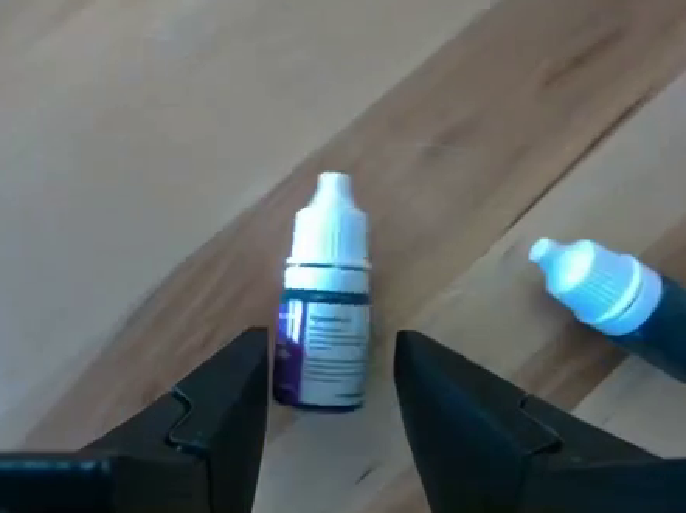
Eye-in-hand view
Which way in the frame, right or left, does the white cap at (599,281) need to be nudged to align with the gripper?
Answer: left
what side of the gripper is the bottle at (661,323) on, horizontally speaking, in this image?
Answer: right
